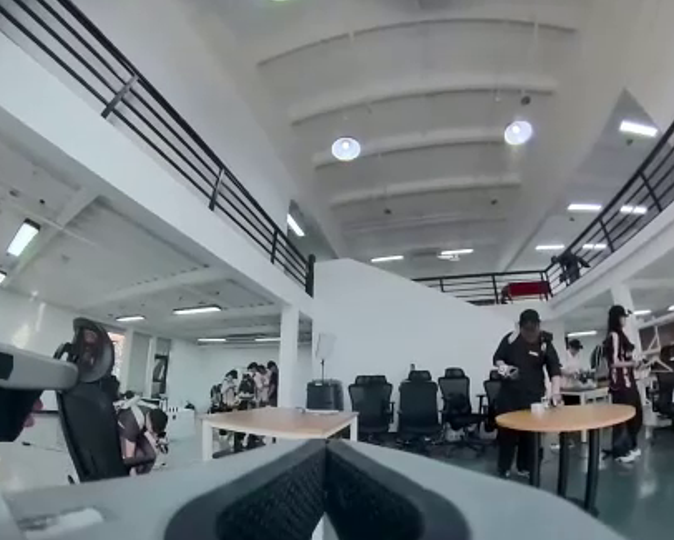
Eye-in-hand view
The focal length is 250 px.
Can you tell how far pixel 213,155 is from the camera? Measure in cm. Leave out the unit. 282
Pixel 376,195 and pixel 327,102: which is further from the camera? pixel 376,195
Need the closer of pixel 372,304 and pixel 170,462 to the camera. pixel 170,462
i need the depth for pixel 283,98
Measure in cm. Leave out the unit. 456
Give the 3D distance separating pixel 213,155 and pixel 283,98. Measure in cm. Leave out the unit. 267
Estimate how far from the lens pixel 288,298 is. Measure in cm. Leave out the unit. 410
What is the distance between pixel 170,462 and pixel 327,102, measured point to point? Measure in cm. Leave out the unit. 686
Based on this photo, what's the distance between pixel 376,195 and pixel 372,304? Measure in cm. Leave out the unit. 367
